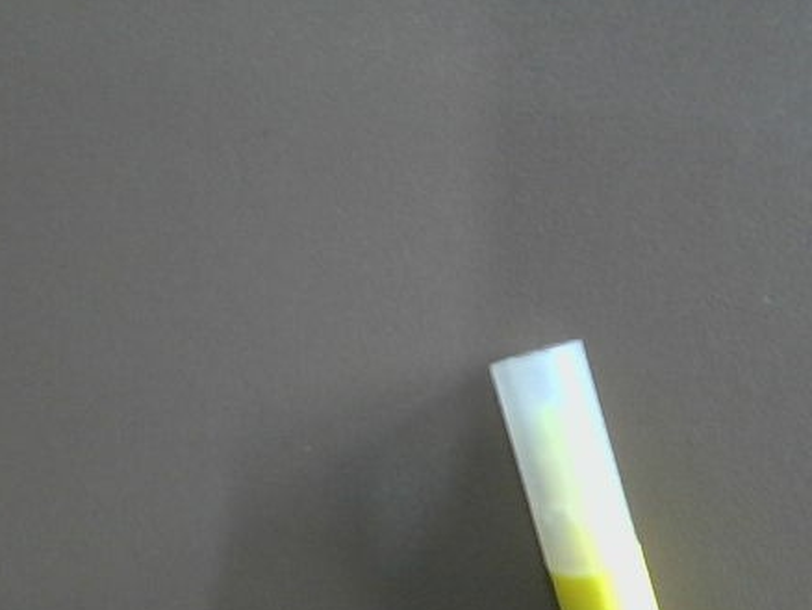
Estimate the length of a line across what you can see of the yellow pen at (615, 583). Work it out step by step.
Physical size ≈ 1.5 cm
Endpoints: (559, 600), (649, 574)
Apparent size = sqrt((649 - 559)^2 + (600 - 574)^2) = 94 px
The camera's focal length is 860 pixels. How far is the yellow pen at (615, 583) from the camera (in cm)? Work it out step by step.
Distance from the camera = focal length * physical size / apparent size = 860 * 1.5 / 94 = 13.7 cm
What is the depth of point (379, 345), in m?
0.145
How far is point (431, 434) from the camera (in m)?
0.146
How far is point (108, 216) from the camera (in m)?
0.144
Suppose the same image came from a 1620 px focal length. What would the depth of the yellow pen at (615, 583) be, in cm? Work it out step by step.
Distance from the camera = focal length * physical size / apparent size = 1620 * 1.5 / 94 = 25.9 cm
